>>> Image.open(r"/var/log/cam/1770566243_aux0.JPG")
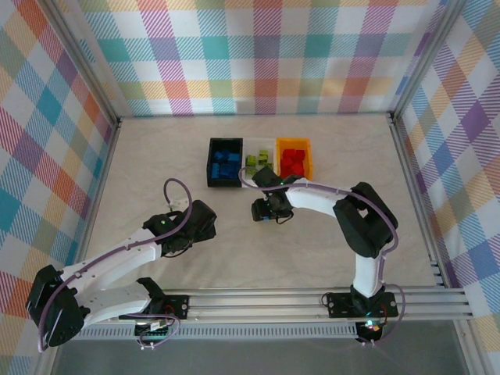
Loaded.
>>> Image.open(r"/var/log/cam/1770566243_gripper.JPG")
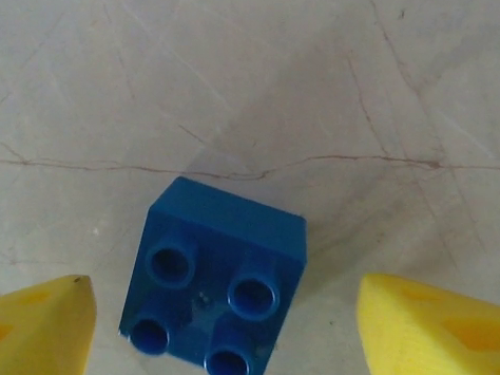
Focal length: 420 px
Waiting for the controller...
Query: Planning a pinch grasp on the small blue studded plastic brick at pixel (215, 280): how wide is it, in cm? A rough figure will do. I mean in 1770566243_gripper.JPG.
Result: 3
